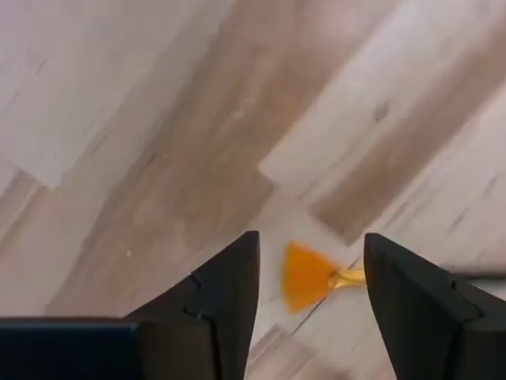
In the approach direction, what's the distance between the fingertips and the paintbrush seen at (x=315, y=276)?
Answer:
0.8 centimetres
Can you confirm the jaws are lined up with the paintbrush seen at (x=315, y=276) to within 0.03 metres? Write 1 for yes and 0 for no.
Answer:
1
